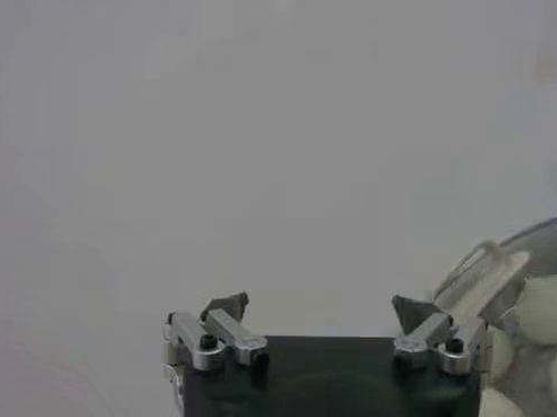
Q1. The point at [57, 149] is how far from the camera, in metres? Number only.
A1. 0.680

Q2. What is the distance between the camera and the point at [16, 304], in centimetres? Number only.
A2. 64.2

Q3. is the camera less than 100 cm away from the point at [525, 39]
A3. yep

